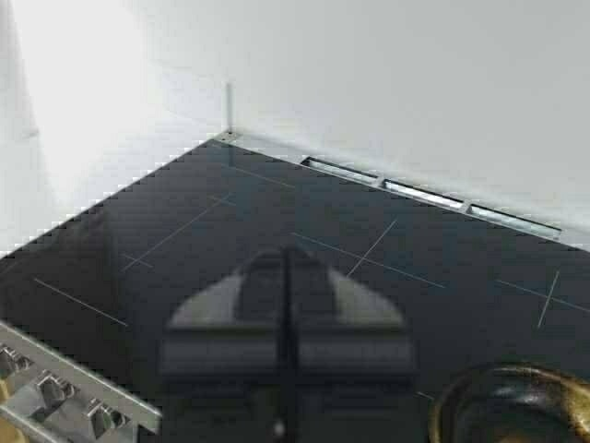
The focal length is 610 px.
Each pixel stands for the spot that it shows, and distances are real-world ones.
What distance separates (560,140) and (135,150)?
2.260ft

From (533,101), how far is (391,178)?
0.252 meters

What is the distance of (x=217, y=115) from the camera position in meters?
1.143

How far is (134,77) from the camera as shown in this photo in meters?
1.216

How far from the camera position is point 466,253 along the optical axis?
82.6 cm

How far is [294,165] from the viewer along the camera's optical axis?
103.4cm

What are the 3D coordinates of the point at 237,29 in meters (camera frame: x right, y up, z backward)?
(-0.100, 0.357, -1.027)

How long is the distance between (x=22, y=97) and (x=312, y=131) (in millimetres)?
532

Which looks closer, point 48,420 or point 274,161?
point 48,420

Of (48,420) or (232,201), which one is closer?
(48,420)

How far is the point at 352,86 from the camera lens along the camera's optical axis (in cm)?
96.1

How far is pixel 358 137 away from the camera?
1001 millimetres

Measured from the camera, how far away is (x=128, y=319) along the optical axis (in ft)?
2.320

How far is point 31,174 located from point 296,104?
0.450 metres

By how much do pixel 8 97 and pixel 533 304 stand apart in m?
0.919

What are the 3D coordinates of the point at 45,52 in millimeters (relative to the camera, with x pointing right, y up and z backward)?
(-544, 412, -1328)

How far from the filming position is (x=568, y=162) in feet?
2.756

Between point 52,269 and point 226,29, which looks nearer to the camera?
point 52,269

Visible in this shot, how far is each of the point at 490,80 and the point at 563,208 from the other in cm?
20.9

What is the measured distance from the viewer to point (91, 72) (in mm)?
1276

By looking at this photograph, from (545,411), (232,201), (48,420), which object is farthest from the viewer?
(232,201)

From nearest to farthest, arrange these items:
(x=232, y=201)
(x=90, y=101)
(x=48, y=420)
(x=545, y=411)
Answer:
(x=545, y=411) → (x=48, y=420) → (x=232, y=201) → (x=90, y=101)

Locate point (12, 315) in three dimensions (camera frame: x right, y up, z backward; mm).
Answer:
(-327, -84, -705)
